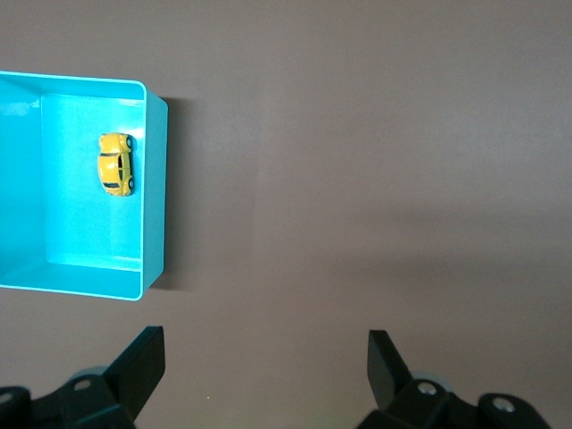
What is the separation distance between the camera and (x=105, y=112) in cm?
58.5

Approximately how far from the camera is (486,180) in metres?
0.564

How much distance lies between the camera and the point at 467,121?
0.552m

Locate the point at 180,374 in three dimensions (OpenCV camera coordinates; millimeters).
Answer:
(-205, 293, 649)

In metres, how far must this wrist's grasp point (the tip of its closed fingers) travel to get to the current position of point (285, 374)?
0.522

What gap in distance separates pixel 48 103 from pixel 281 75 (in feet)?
1.313

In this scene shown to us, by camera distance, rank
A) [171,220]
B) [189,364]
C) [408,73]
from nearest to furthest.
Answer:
[408,73] < [171,220] < [189,364]

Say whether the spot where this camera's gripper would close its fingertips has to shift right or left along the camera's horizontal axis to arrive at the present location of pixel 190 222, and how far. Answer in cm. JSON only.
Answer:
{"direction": "left", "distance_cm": 16.1}

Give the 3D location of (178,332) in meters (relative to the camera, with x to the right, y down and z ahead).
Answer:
(-0.204, 0.209, 0.636)

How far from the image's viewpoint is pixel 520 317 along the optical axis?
1.949 feet

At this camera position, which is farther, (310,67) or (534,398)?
(534,398)

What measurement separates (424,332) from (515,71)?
1.487 ft

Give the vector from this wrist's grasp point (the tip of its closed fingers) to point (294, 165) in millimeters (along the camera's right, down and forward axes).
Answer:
(20, -150, 415)

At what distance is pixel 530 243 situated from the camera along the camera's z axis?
0.575 metres

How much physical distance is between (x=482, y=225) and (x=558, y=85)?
0.244 m

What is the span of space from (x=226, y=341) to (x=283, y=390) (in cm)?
14.0

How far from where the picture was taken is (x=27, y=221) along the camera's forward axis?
58.3 centimetres

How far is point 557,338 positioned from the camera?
23.45 inches

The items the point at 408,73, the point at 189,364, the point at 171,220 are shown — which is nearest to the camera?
the point at 408,73

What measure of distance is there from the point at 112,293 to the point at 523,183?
2.240ft

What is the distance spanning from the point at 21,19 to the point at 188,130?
0.326 meters

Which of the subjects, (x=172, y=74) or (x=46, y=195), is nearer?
(x=172, y=74)

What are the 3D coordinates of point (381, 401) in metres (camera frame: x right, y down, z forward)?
(0.034, 0.068, 0.128)

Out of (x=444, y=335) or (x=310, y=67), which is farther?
(x=444, y=335)

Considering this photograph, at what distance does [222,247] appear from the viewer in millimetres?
607

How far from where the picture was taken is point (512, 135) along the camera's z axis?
1.810 ft

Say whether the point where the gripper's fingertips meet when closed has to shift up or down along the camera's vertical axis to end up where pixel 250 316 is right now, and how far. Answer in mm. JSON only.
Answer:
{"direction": "down", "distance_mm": 115}
